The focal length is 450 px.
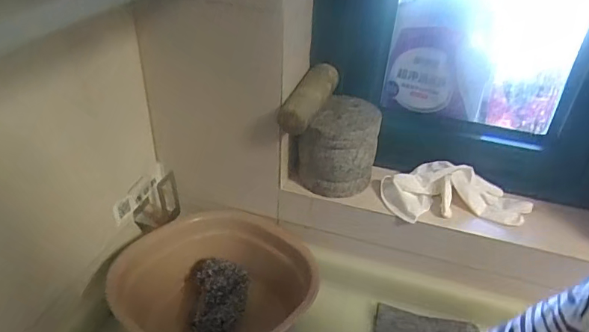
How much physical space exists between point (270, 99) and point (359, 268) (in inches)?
10.74

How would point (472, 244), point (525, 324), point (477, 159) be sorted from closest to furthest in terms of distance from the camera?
point (525, 324)
point (472, 244)
point (477, 159)

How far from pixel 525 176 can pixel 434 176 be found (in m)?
0.13

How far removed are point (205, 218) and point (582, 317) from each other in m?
0.48

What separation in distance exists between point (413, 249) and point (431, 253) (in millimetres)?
24

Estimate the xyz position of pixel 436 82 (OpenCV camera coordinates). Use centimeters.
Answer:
(20.9, -12.3, 66.9)

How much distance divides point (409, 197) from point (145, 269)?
0.37 metres

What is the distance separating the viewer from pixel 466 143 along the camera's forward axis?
65.3cm

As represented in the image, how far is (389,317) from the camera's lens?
0.62 m

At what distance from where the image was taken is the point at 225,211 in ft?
2.18

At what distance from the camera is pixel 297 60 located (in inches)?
28.23

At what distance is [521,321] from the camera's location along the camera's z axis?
13.78 inches

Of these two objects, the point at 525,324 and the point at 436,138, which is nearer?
the point at 525,324

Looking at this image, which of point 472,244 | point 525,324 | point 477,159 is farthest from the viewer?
point 477,159

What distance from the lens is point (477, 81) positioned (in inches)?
28.62

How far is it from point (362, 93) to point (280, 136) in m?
0.69

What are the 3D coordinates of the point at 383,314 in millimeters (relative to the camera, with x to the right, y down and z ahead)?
(123, 205, 624)

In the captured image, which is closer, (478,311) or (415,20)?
(478,311)

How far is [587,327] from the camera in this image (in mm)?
297

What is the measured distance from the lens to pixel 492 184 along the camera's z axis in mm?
645

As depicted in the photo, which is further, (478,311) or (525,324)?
(478,311)

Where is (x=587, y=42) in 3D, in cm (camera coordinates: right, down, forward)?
(36.4, -15.3, 56.2)

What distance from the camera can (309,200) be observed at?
622mm
